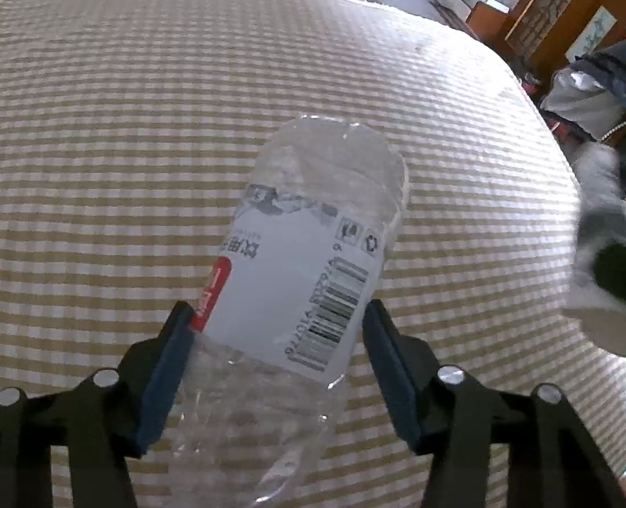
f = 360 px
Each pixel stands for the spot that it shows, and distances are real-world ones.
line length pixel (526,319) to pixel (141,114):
10.7 inches
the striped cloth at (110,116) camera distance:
6.6 inches
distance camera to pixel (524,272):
8.5 inches
